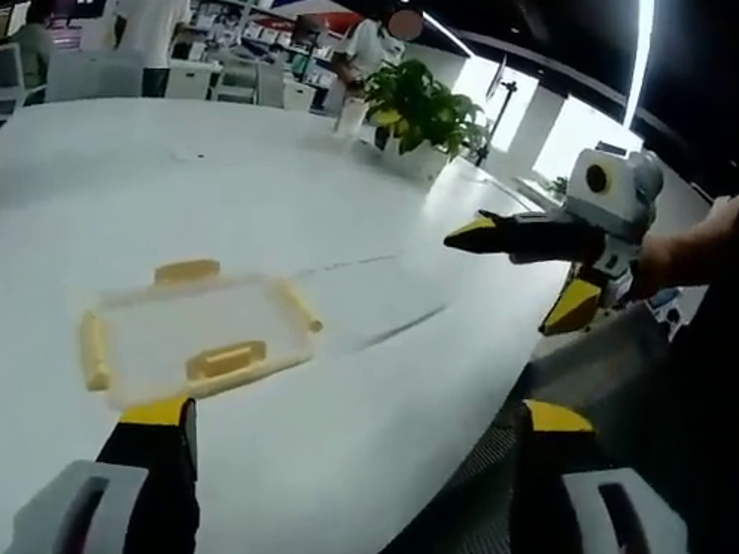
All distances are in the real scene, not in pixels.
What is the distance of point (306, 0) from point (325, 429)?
6414 mm

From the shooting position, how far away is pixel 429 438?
23.3cm

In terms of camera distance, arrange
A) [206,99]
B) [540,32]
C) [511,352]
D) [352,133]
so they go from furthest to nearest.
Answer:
[540,32], [206,99], [352,133], [511,352]

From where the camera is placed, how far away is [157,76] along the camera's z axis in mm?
1605

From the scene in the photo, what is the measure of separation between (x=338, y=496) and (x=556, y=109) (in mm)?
6220

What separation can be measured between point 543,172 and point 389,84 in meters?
5.171

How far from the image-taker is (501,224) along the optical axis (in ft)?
0.818

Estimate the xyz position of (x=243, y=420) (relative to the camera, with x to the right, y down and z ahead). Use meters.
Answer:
(-0.085, 0.100, 0.188)

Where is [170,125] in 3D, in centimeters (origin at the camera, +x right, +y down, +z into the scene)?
(-46.7, -34.9, 57.0)

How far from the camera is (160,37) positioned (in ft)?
4.675

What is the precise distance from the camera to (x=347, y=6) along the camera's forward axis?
13.640 feet

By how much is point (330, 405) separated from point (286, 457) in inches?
2.25

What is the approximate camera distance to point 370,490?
18.1 cm

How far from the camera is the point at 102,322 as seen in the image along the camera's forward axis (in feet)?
0.600

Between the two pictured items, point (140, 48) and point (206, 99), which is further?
point (206, 99)

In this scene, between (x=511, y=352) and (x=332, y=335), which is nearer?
(x=332, y=335)

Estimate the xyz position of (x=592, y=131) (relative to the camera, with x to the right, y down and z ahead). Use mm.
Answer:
(3922, -2438, 4039)

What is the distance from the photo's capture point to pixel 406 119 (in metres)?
0.738

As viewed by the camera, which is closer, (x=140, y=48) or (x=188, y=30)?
(x=140, y=48)

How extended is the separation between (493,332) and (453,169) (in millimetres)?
1134

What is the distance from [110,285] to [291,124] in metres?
0.887

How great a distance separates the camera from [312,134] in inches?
35.17

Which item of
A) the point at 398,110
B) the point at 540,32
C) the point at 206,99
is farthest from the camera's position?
the point at 540,32
